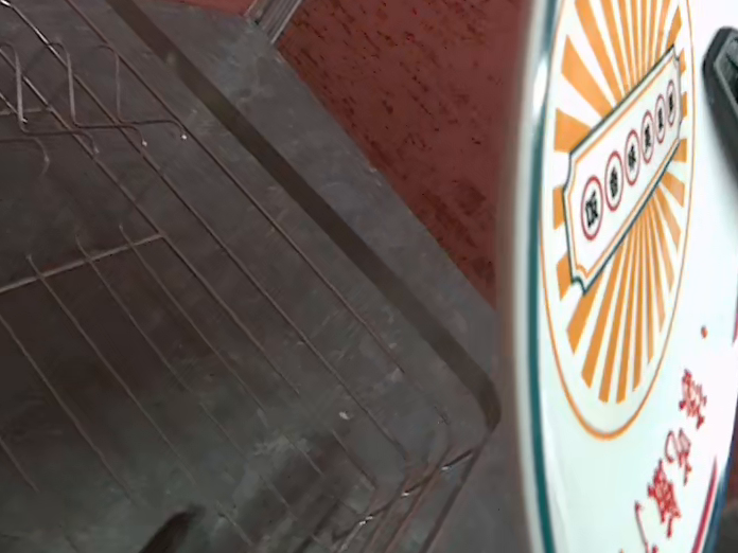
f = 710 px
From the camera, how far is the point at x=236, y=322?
48.0 cm
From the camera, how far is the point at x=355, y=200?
69.6 cm
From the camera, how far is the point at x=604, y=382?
14.1 cm
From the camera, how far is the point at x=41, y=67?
53.9 cm
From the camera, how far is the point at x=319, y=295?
56.1 cm
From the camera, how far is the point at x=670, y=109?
16.9 cm
